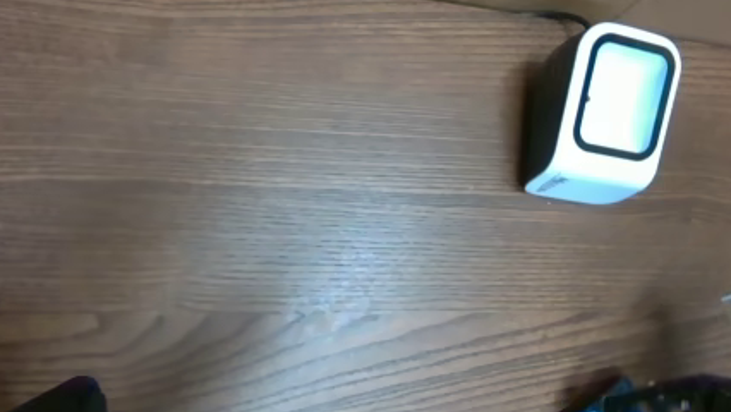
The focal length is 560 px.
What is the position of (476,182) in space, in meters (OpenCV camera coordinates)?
(0.090, -0.019, 0.446)

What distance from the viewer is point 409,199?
43.0 centimetres

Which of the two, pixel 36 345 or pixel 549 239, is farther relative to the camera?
pixel 549 239

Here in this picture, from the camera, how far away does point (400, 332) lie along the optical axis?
41.2 cm

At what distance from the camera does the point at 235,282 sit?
39.1 cm

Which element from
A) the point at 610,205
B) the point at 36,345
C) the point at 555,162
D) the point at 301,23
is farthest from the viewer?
the point at 610,205

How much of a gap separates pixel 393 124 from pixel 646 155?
0.631ft

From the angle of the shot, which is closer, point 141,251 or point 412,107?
point 141,251

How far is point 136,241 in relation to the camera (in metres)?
0.381

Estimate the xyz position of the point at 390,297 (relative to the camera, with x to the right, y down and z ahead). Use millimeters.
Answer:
(19, 68, 414)

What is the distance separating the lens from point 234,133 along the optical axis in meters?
0.408

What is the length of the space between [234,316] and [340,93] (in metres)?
0.183

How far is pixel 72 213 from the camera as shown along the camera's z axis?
375 millimetres

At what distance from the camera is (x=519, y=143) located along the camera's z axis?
462 mm

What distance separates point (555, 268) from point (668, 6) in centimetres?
25.2

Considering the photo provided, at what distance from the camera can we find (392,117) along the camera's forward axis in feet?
1.440

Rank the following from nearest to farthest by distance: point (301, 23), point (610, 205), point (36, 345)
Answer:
point (36, 345)
point (301, 23)
point (610, 205)

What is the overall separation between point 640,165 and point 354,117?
219 millimetres

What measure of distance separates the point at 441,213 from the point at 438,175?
1.19 inches

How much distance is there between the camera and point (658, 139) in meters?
0.407

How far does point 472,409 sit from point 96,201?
30.5 cm

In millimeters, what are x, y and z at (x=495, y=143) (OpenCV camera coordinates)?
(107, -52, 456)
